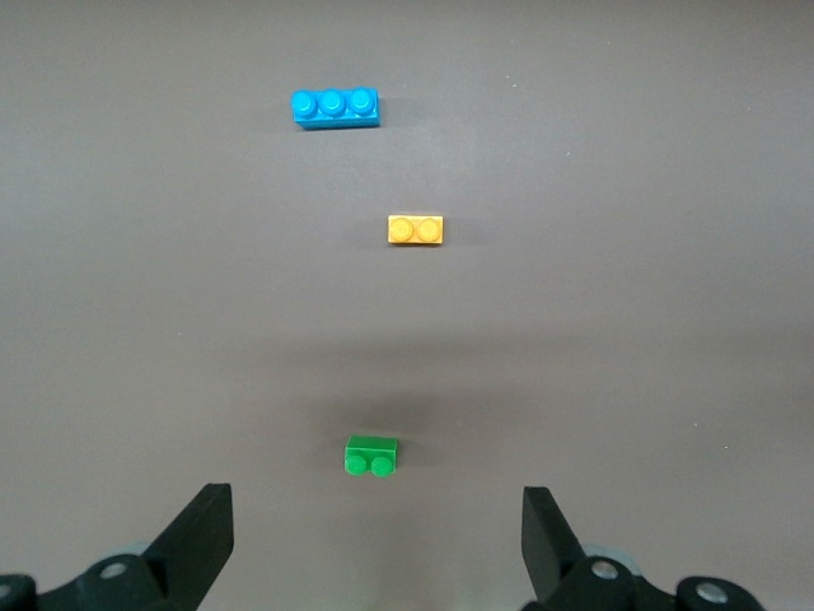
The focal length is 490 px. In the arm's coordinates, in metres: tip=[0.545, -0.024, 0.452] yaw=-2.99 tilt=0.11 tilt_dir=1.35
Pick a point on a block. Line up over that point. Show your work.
Block: pixel (416, 229)
Going straight down, the gripper lands at: (416, 292)
Error right in the picture ≈ 0.003 m
Error up in the picture ≈ 0.077 m
Picture right, in the arm's axes = (cos(yaw), sin(yaw)) = (cos(-2.99), sin(-2.99)) = (-0.989, -0.151)
Picture up, in the arm's axes = (-sin(yaw), cos(yaw)) = (0.151, -0.989)
Move = error right × picture right + error up × picture up = 0.003 × (-0.989, -0.151) + 0.077 × (0.151, -0.989) = (0.009, -0.077) m
Target = tip + move = (0.545, -0.024) + (0.009, -0.077) = (0.554, -0.101) m
Length of the move = √(0.009² + (-0.077)²) = 0.078 m
Lined up already (within 0.02 m)? 0.078 ≥ 0.02, so no
